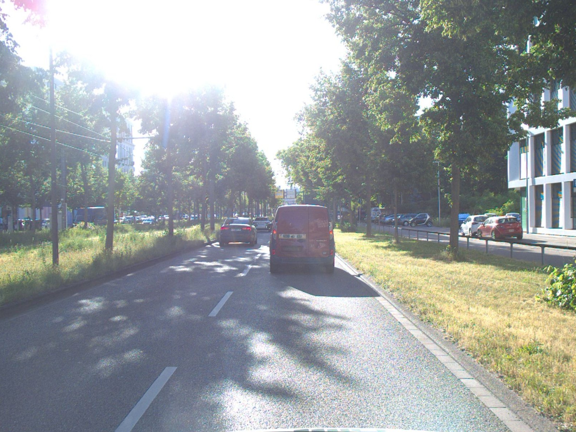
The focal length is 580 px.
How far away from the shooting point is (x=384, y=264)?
16467mm

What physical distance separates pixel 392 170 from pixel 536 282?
1731cm

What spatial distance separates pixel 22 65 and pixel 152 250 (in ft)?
31.7

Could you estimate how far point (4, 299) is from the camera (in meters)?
9.21

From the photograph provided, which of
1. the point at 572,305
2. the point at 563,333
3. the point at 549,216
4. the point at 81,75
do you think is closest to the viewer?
the point at 563,333

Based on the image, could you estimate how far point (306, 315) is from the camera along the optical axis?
8818mm

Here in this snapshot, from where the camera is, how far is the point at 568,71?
10281 millimetres

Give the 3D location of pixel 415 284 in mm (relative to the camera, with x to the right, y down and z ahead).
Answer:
(2602, 1325, 11746)

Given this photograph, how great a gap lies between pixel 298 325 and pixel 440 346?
211 centimetres

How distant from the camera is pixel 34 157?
3801 cm

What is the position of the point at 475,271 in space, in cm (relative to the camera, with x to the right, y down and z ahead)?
(457, 130, 1402)

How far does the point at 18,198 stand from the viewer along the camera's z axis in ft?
193

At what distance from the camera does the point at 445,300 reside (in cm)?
964

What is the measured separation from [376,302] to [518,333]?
11.3 ft

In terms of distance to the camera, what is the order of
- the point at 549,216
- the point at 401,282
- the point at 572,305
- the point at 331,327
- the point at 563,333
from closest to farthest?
the point at 563,333 < the point at 331,327 < the point at 572,305 < the point at 401,282 < the point at 549,216

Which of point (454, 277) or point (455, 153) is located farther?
point (455, 153)

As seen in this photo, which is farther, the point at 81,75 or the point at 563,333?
the point at 81,75

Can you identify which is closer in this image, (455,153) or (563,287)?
(563,287)

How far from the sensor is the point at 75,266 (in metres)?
14.3

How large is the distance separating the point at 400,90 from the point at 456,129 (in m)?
2.23

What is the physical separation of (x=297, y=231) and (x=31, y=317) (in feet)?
23.6

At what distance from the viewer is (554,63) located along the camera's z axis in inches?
404

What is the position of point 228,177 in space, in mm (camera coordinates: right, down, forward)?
(-4902, -3025, 47777)
